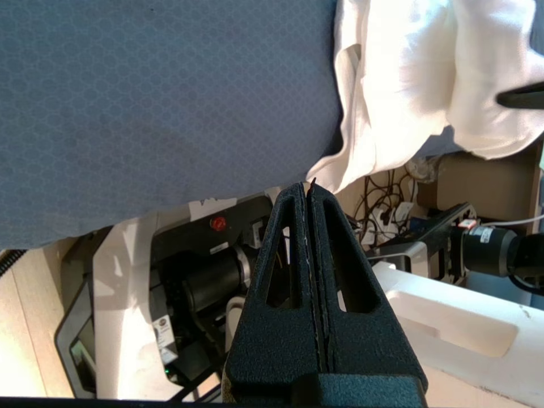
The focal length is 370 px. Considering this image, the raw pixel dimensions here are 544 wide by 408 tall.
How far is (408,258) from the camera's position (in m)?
0.544

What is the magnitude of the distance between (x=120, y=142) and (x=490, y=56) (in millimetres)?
277

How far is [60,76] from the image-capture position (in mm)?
189

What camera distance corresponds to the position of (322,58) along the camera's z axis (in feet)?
1.069

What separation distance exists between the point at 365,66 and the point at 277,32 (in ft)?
0.276

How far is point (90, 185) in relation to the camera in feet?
0.722

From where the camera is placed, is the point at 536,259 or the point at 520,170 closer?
the point at 536,259

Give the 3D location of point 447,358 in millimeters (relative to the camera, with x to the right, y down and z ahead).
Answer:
(160, 142, 331)

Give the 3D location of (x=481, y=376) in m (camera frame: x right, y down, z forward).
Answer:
(0.176, 0.145, 0.304)

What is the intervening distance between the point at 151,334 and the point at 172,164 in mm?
430

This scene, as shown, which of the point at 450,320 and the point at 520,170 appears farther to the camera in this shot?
the point at 520,170

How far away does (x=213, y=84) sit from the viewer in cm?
25.9

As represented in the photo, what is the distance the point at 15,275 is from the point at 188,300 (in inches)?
12.28

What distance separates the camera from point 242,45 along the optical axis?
0.270 meters

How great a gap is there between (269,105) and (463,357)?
28.1 centimetres

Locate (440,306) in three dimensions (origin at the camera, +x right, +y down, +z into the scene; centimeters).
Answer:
(19.3, 11.8, 42.0)

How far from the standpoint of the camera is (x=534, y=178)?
4.121 ft

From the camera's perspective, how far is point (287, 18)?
11.69 inches

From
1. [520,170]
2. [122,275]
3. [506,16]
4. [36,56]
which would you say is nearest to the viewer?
[36,56]

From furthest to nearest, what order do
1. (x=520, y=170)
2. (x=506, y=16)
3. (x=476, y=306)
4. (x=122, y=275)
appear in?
(x=520, y=170), (x=122, y=275), (x=476, y=306), (x=506, y=16)

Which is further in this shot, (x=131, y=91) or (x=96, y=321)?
(x=96, y=321)

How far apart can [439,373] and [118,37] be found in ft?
1.173

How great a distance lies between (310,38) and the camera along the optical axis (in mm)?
317
